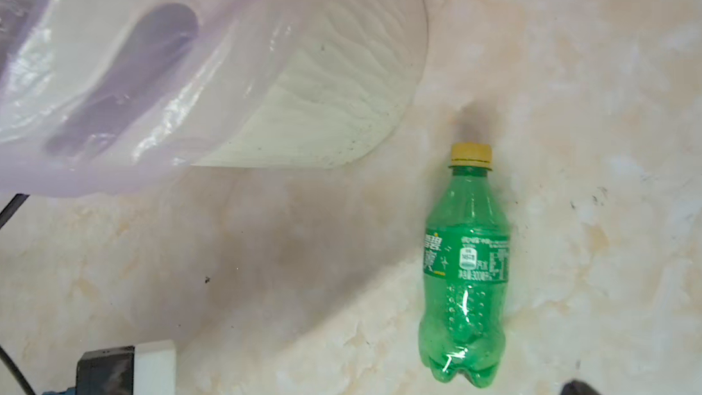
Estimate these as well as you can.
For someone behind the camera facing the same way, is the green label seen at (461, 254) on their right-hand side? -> yes
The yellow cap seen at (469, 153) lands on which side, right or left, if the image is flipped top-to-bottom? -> right
